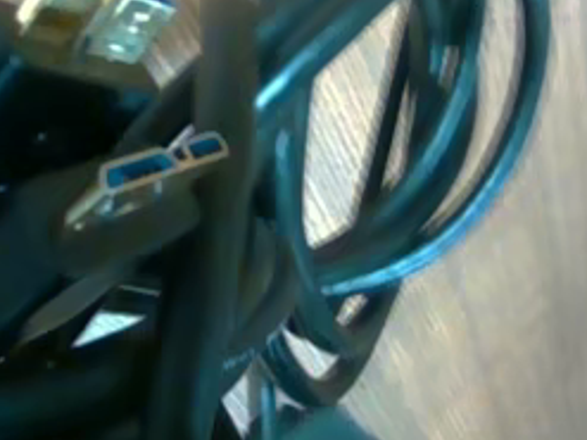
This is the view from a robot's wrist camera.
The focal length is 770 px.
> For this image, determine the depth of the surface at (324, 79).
0.258 m.
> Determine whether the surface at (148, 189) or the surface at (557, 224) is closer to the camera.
The surface at (148, 189).
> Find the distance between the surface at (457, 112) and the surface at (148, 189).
0.083 m.
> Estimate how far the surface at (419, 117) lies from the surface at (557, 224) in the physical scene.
0.298 m.
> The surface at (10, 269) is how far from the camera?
0.073 m.
